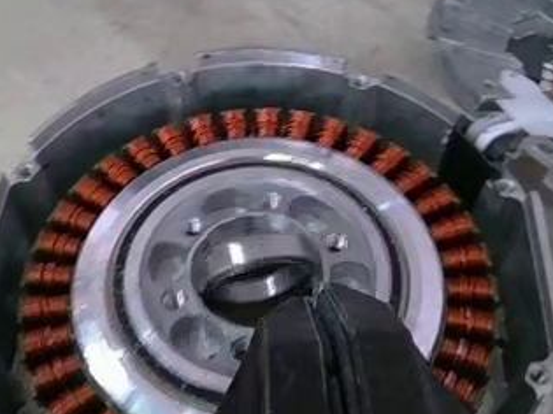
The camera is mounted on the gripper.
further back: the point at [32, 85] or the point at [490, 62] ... the point at [32, 85]
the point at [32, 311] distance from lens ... 11.0cm
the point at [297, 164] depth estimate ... 12.6cm
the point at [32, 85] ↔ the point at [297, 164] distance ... 8.4cm
